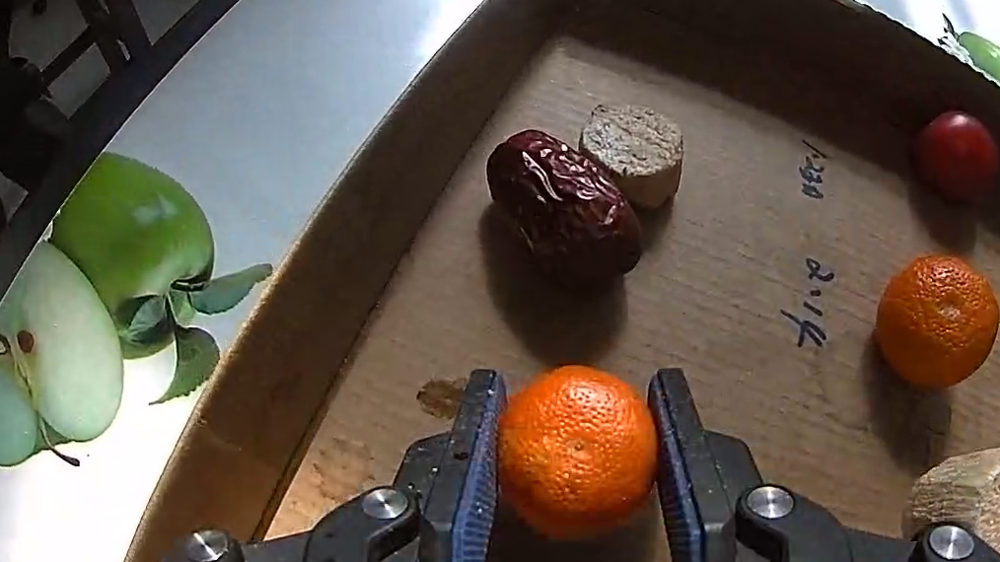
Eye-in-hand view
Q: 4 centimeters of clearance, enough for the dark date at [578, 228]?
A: yes
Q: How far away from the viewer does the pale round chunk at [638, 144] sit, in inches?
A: approx. 6.1 inches
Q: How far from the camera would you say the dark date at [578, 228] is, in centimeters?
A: approx. 13.7 centimeters
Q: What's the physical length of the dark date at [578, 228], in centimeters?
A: approx. 4.2 centimeters
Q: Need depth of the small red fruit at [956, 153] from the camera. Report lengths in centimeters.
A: approx. 17.4 centimeters
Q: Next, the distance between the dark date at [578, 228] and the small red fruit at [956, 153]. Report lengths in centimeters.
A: approx. 13.5 centimeters
